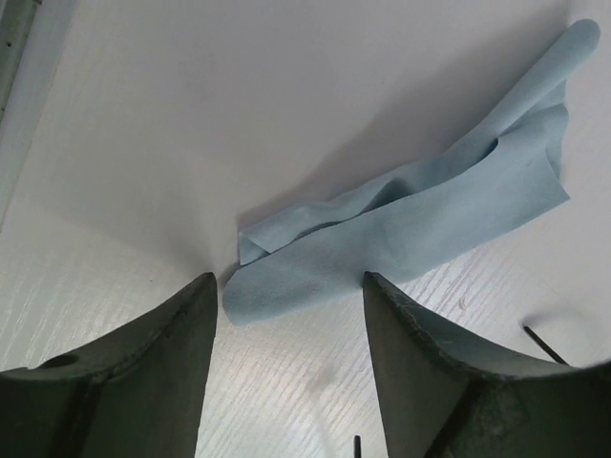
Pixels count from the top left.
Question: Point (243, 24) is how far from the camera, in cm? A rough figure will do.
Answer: 12 centimeters

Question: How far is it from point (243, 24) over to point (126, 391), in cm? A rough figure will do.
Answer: 10 centimeters

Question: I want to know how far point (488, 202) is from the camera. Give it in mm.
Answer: 153 millimeters

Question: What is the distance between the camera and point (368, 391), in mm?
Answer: 197 millimeters

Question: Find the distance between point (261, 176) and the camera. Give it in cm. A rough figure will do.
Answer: 14 centimeters

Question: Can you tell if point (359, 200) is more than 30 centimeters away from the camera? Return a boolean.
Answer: false

